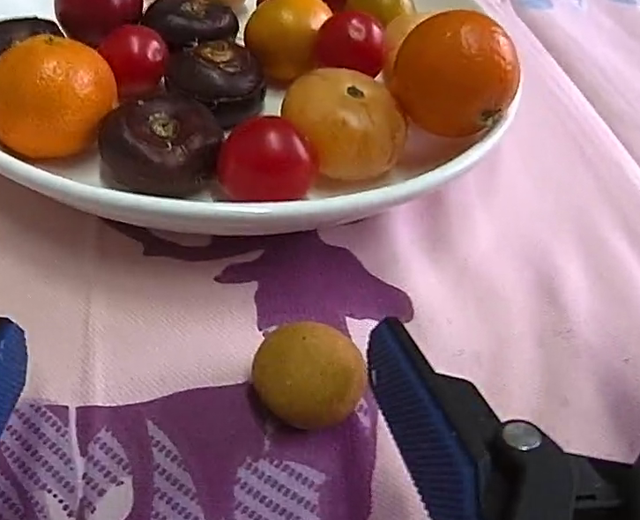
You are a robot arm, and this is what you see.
The desk near column 557, row 313 has a depth from the camera of 7.1 inches.
The nearer to the camera, of the surface at column 325, row 87 and the small round tan fruit near column 308, row 375, is the small round tan fruit near column 308, row 375.
The depth of the surface at column 293, row 175 is 6.2 inches.
From where the picture was taken, the surface at column 28, row 47 is about 5.9 inches away.
The camera is separated from the surface at column 265, row 147 by 6.1 inches.
The surface at column 145, row 449 and the surface at column 636, row 253 differ in depth, and the closer of them is the surface at column 145, row 449.
The distance from the camera to the surface at column 480, row 267 is 7.4 inches.
As the crow flies, the surface at column 28, row 47 to the desk near column 557, row 313 is 8.0 inches.
